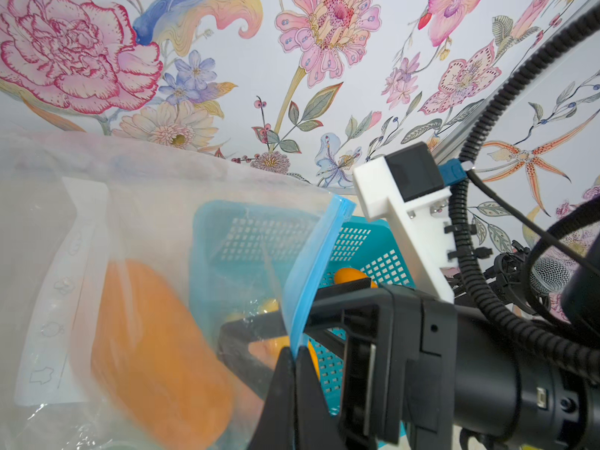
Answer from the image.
**Question:** Along the viewing direction, how far away is point (x=387, y=334)?
**Answer:** 4.1 inches

**Question:** camera to point (x=179, y=140) distance pls
**Answer:** 15.1 inches

**Question:** What is the direct line distance between point (x=95, y=55) and point (x=153, y=51)?
**Answer:** 2.3 inches

**Question:** I'd like the distance from the camera to point (x=95, y=55).
**Answer:** 10.4 inches

**Question:** how far is point (x=339, y=125) from point (x=387, y=334) in real life
**Answer:** 17.5 inches

**Question:** i need the depth for point (x=153, y=51)
**Answer:** 11.1 inches

